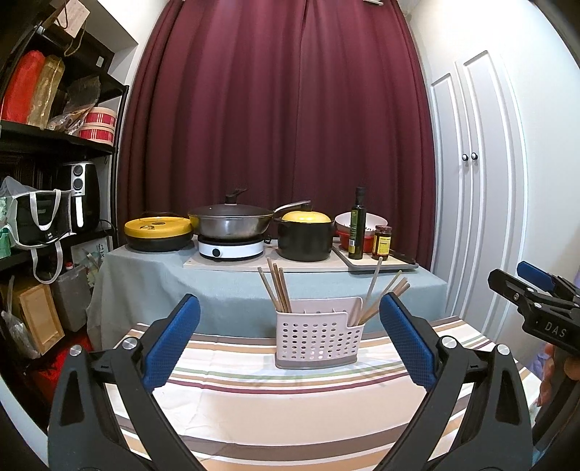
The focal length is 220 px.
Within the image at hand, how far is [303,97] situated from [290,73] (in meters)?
0.179

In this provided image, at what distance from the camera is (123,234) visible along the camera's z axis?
37.57 inches

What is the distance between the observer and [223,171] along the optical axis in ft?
3.688

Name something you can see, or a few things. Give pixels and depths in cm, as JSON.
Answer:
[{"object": "white perforated utensil caddy", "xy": [319, 334], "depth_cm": 40.8}, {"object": "striped tablecloth", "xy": [290, 405], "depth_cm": 31.5}, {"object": "yellow lid", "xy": [306, 217], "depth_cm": 79.5}, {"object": "grey-blue cloth", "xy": [232, 290], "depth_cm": 64.8}, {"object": "oil bottle", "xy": [357, 225], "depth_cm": 79.3}, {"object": "hob", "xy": [235, 250], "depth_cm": 73.7}]

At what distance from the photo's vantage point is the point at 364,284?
69.3 cm

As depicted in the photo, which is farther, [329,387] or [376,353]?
[376,353]

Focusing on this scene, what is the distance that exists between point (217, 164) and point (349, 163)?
70.7 centimetres

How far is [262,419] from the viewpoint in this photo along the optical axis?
0.278 meters

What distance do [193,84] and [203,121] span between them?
0.255 meters

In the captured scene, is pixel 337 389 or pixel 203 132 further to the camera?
pixel 203 132

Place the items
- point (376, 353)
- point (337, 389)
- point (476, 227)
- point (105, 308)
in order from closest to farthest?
point (337, 389), point (376, 353), point (105, 308), point (476, 227)

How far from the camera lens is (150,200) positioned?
3.423ft

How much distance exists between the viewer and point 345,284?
0.694 metres

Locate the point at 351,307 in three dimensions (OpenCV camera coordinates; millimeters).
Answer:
(138, 165, 469)

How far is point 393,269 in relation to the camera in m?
0.724

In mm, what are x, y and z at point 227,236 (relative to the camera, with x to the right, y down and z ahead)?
(-208, 9, 722)

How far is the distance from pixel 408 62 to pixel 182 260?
5.060 feet

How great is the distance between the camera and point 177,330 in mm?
86
